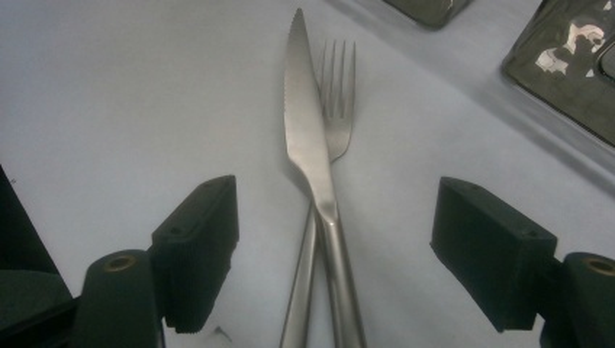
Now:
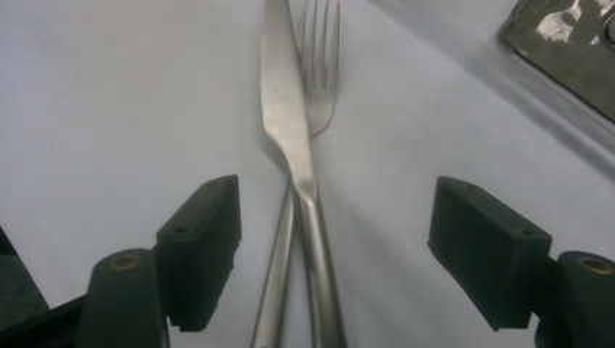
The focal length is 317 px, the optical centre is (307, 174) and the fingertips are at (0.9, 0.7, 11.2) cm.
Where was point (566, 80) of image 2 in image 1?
[566, 108]
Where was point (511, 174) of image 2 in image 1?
[520, 196]
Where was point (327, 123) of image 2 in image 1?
[345, 150]
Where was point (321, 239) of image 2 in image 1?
[341, 256]
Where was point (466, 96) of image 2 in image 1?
[473, 123]
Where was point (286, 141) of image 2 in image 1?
[308, 166]
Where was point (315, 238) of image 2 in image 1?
[336, 255]
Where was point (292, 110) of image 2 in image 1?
[313, 138]
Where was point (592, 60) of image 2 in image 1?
[589, 90]
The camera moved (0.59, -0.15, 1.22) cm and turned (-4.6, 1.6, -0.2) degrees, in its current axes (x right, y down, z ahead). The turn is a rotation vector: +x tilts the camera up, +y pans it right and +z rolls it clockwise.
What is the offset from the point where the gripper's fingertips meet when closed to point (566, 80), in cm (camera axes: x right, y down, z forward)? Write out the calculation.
In image 1: (566, 108)
Lens distortion: small
Without the rotation = (566, 108) rotated by (4.6, -1.6, 0.2) degrees = (557, 84)
Shift in x = 557 - 566 = -9 px, too small to triangulate
Estimated depth ≈ 15.1 cm
Right of the camera ≈ 12.5 cm
Down from the camera ≈ -4.5 cm
Offset = (right, down, depth) - fingertips = (12.5, -4.5, 15.1) - (0.9, 0.7, 11.2) = (11.6, -5.2, 3.9) cm
Is that point where the fingertips would close? no
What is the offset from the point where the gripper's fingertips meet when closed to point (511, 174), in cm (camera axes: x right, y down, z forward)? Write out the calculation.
In image 1: (520, 196)
Lens distortion: small
Without the rotation = (520, 196) rotated by (4.6, -1.6, 0.2) degrees = (507, 171)
Shift in x = 507 - 511 = -4 px, too small to triangulate
Estimated depth ≈ 14.5 cm
Right of the camera ≈ 9.5 cm
Down from the camera ≈ 0.0 cm
Offset = (right, down, depth) - fingertips = (9.5, 0.0, 14.5) - (0.9, 0.7, 11.2) = (8.6, -0.7, 3.3) cm
Is that point where the fingertips would close? no
